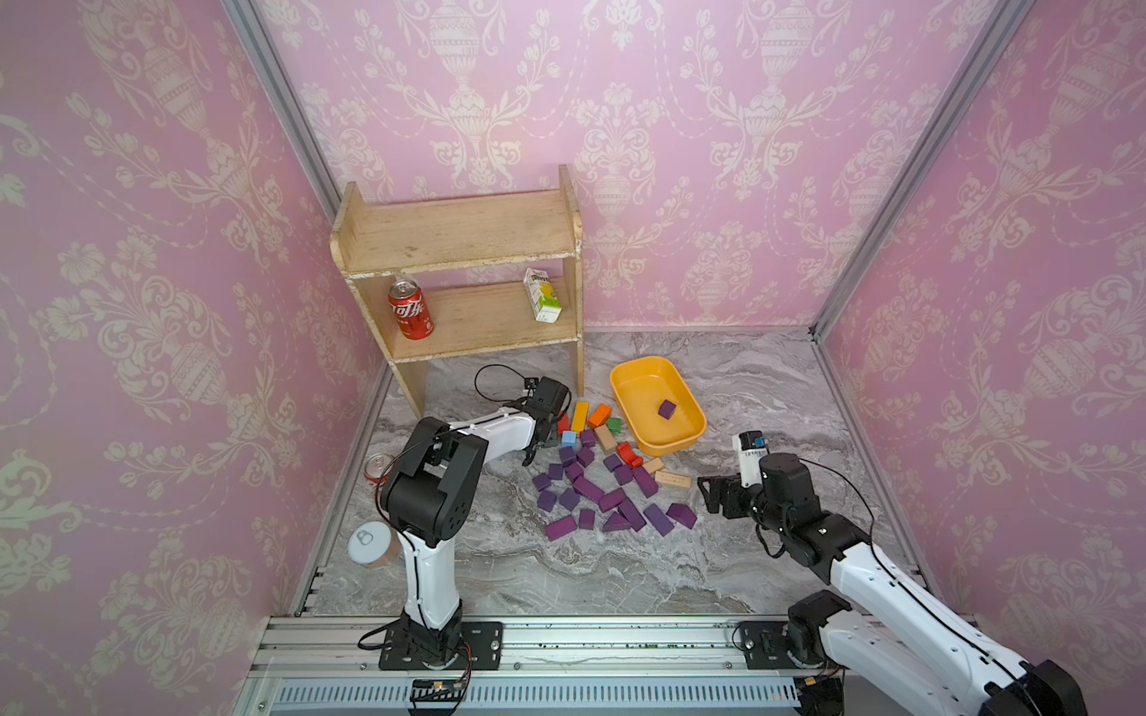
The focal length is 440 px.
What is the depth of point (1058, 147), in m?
0.65
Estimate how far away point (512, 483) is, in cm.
94.6
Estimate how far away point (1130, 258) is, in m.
0.56
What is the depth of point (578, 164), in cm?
90.9
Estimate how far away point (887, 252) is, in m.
1.02
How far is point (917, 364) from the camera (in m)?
0.93
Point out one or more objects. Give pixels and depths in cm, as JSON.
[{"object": "purple brick", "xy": [662, 523], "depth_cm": 88.7}, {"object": "purple brick", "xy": [682, 514], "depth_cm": 88.0}, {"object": "purple brick centre long", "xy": [588, 490], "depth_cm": 92.5}, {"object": "engraved natural wood brick", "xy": [661, 478], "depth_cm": 94.2}, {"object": "beige wood brick", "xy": [606, 438], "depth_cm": 98.9}, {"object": "yellow plastic storage bin", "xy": [655, 399], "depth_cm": 105.2}]
